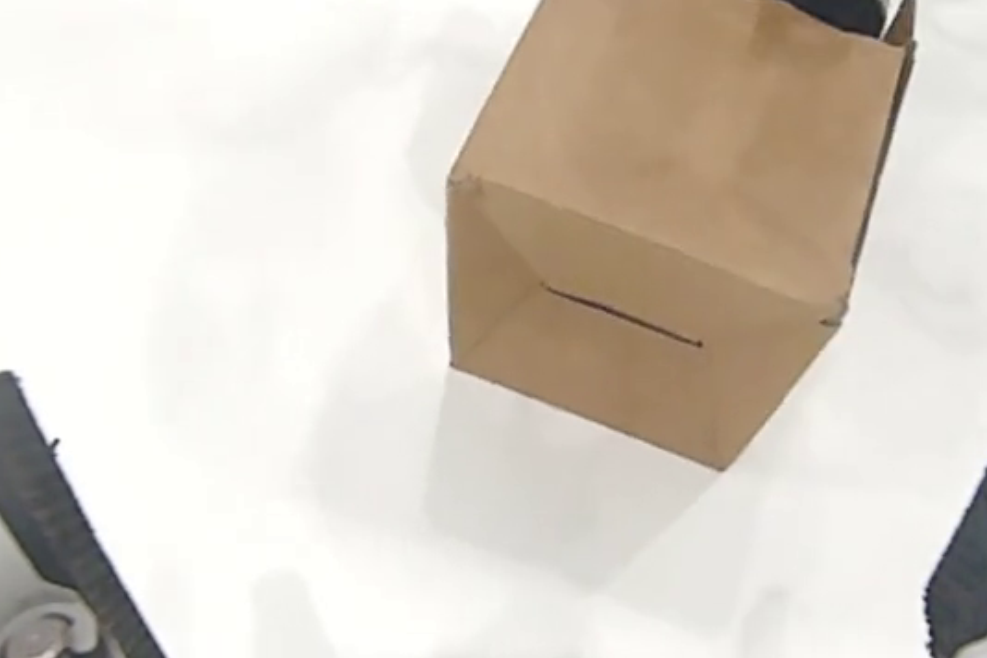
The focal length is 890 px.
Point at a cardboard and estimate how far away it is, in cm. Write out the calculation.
Location: (660, 189)
Edges: (482, 108), (861, 251)
Size in pixels = √((861 - 482)² + (251 - 108)²) = 405 px
Real size ≈ 8.2 cm
Distance = focal length × real size / size in pixels = 890 × 8.2 / 405 = 18.0 cm
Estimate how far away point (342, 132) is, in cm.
27.2
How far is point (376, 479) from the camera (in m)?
0.226
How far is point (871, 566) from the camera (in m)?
0.231
